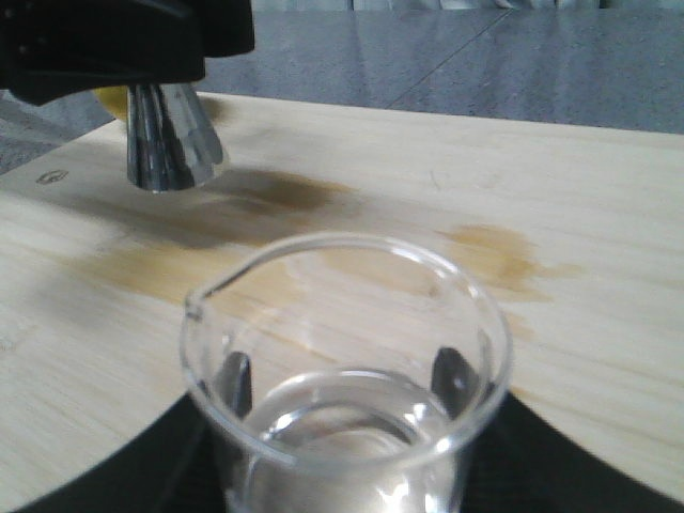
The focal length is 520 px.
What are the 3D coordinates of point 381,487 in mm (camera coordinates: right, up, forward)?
(8, -56, 121)

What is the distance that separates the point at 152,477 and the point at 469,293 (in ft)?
0.41

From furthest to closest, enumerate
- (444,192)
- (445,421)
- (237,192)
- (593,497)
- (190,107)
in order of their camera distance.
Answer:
(237,192) → (444,192) → (190,107) → (445,421) → (593,497)

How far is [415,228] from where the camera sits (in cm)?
21.4

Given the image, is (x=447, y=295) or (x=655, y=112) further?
(x=655, y=112)

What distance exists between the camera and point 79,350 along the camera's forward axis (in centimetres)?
18.1

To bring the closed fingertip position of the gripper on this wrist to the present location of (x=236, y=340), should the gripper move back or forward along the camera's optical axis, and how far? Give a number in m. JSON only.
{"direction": "forward", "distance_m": 0.053}

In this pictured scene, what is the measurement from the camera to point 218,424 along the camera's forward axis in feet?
0.29

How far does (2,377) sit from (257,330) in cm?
8.6

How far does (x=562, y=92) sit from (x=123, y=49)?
29.3cm

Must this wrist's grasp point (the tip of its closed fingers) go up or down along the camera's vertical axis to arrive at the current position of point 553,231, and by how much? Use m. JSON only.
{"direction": "up", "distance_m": 0.037}

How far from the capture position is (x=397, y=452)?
0.424 ft

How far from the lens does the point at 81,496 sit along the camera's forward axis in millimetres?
65

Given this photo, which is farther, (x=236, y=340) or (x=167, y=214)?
(x=167, y=214)

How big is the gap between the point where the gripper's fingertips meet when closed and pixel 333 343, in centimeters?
5.2

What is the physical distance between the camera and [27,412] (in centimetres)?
16.1

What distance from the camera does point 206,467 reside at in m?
0.08

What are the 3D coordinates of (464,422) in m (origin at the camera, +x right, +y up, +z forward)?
(0.021, -0.032, 0.095)

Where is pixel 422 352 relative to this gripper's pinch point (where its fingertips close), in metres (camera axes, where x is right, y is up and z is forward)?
(0.023, -0.001, 0.043)

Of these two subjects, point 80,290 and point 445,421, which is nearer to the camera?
point 445,421

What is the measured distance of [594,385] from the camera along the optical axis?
14.0 cm

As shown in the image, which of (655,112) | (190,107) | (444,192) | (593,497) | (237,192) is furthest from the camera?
(655,112)

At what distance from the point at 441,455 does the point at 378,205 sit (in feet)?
0.45

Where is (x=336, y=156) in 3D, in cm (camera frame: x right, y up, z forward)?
(-0.5, 4.8, 28.1)

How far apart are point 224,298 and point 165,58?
0.271 ft

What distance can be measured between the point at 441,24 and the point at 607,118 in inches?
11.40

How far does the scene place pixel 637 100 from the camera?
13.12 inches
